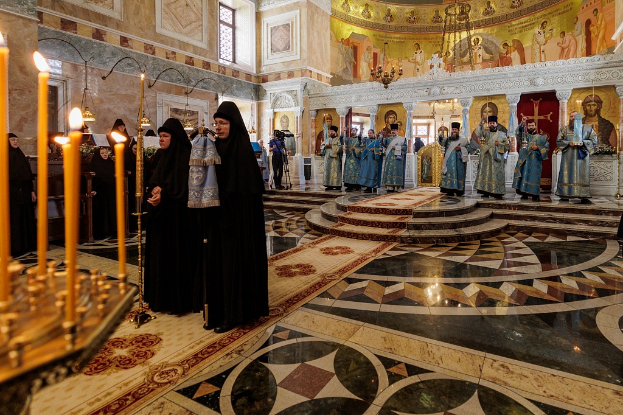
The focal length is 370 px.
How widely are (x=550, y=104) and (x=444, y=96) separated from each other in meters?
3.53

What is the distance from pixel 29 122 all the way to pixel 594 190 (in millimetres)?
14366

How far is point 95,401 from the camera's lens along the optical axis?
204 cm

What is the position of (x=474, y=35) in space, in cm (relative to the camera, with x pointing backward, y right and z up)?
(-1952, 853, 901)

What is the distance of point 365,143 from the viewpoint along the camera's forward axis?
11.7m

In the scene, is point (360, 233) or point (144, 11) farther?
point (144, 11)

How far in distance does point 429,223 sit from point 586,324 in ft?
12.1

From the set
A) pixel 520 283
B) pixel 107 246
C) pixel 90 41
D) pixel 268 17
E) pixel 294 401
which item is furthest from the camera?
pixel 268 17

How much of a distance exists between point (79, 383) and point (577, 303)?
4.02m

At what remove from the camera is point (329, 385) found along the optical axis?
220cm

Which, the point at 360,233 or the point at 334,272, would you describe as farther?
the point at 360,233

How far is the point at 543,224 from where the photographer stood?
23.5 feet

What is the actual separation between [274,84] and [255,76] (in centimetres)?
107

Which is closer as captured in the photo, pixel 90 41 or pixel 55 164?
pixel 55 164

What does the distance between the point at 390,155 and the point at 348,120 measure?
636 centimetres

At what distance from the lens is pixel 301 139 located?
642 inches

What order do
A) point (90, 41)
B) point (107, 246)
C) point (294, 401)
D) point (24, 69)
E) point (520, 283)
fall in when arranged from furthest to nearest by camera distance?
1. point (90, 41)
2. point (24, 69)
3. point (107, 246)
4. point (520, 283)
5. point (294, 401)

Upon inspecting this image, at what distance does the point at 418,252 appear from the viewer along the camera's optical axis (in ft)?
18.2

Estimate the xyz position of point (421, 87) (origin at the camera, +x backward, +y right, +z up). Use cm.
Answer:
(-1380, 409, 445)

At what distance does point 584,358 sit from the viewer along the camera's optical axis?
246 centimetres

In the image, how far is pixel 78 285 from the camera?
88 centimetres

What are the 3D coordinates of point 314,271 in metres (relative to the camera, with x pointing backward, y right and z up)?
(-4.58, 0.03, -0.78)

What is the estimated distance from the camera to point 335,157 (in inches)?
471
